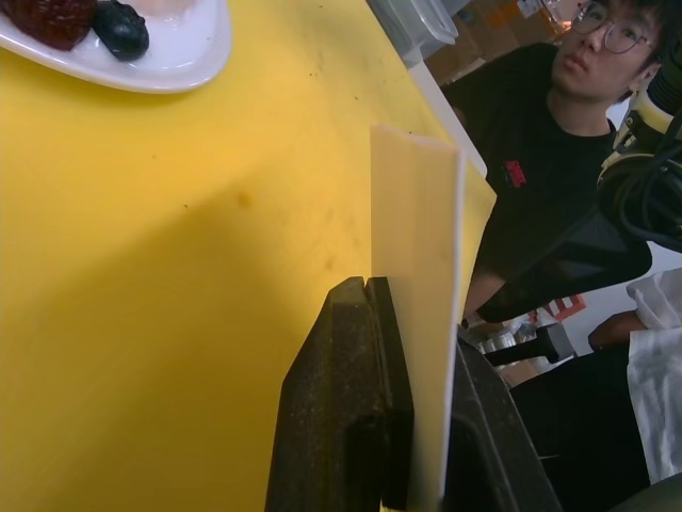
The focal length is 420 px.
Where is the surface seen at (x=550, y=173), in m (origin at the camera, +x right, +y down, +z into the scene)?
(0.429, -0.164, 0.852)

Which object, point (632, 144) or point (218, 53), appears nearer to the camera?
point (218, 53)

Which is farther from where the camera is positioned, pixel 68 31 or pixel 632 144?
pixel 632 144

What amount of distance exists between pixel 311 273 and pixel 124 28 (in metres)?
0.092

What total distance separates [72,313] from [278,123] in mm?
121

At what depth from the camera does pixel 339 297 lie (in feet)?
0.275

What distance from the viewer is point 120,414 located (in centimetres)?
8.5

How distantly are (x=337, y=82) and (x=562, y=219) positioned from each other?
0.766m

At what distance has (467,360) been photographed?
0.067 metres

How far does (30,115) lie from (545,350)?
101.9 centimetres

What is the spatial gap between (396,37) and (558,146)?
1.831 ft

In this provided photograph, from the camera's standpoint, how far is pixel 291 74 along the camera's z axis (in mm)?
212

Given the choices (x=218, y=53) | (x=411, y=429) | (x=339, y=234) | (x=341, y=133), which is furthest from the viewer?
(x=341, y=133)

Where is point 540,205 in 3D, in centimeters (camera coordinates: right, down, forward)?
(41.5, -10.1, 86.6)

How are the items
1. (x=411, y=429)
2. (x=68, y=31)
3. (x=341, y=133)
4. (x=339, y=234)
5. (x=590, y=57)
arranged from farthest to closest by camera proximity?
(x=590, y=57) → (x=341, y=133) → (x=339, y=234) → (x=68, y=31) → (x=411, y=429)

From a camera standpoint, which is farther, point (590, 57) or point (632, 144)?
point (590, 57)

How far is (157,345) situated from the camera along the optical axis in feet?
0.317

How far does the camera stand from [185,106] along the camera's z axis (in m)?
0.140

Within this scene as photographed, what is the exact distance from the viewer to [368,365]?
0.206 feet

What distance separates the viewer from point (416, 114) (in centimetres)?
36.9

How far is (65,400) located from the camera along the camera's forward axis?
79mm

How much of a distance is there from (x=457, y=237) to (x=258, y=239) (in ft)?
0.319

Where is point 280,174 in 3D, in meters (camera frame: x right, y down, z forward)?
(-0.023, -0.031, 0.166)
